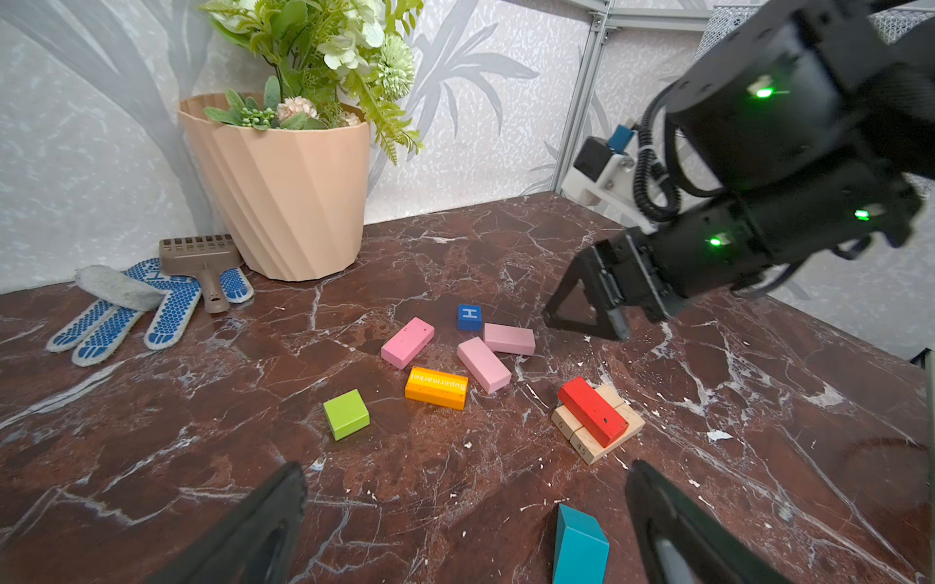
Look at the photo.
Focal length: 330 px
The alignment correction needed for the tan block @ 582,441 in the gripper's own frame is 10.7 cm to the right and 15.7 cm down.
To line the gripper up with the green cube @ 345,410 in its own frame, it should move 10.2 cm to the left and 12.8 cm down.
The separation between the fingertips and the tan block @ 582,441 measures 23.8 cm.
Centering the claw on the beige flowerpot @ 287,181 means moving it 18.5 cm to the left and 2.9 cm up.
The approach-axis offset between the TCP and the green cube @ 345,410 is 15.1 cm.
